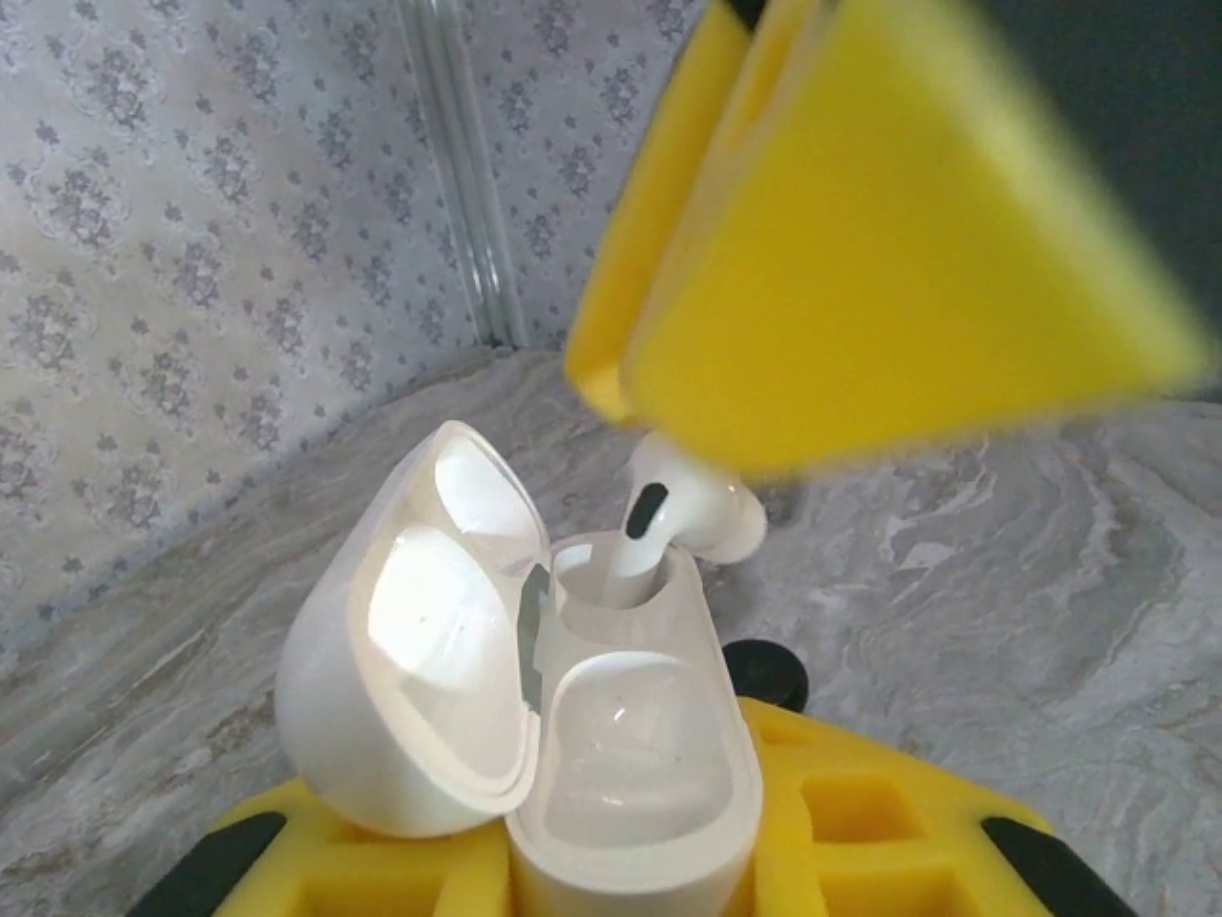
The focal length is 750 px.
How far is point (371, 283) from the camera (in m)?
0.73
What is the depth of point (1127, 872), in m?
0.27
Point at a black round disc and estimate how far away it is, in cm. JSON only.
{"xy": [766, 669], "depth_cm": 35.2}
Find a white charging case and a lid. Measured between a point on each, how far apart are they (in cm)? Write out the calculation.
White charging case: at (455, 688), depth ~ 6.2 cm
Lid: at (443, 619), depth ~ 6.6 cm
Offset across the image ~ 0.5 cm
Depth offset = 6.6 - 6.2 = 0.4 cm
Total distance = sqrt(offset across the image**2 + depth offset**2) = sqrt(0.5**2 + 0.4**2) = 0.6 cm
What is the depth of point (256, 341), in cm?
62.2
